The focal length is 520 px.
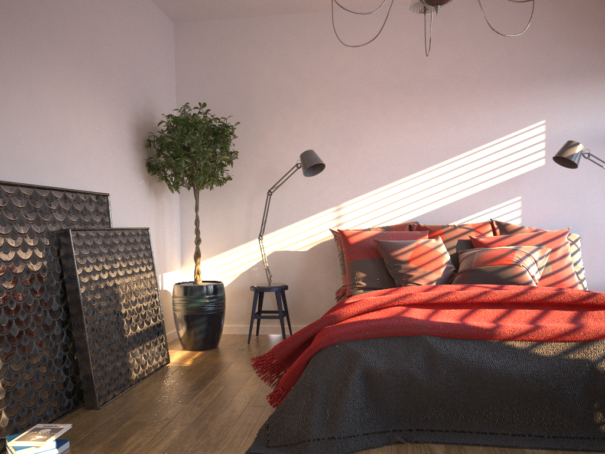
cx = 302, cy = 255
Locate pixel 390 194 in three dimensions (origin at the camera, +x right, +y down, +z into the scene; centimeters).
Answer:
(78, -55, 468)

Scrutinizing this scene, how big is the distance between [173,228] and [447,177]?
2.51 m

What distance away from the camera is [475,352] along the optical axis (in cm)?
242

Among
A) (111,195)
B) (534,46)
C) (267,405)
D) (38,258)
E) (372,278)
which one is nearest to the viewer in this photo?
(38,258)

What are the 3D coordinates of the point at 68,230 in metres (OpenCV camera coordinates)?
(-1.28, -0.14, 2.88)

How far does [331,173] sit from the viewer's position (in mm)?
4744

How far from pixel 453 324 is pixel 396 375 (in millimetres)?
390

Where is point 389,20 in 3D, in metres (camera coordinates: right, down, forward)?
(0.77, -2.06, 4.60)

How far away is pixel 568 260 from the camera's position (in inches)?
151

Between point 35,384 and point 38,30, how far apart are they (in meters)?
1.92

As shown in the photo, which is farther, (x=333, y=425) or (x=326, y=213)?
(x=326, y=213)

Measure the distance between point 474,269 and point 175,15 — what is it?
3.41 meters

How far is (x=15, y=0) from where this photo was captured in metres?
2.72

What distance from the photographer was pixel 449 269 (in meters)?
3.91

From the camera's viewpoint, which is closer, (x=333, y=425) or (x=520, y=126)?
(x=333, y=425)

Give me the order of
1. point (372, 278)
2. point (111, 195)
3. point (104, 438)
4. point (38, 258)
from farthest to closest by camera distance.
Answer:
point (372, 278)
point (111, 195)
point (38, 258)
point (104, 438)

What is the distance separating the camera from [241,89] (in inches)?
189

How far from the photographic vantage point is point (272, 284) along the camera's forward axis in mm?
4590

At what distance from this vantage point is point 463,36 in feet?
14.8

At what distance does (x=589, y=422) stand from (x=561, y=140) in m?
2.89

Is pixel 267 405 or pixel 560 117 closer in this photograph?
pixel 267 405

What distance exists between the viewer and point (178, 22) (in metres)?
4.86

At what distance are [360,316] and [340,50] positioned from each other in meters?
2.87
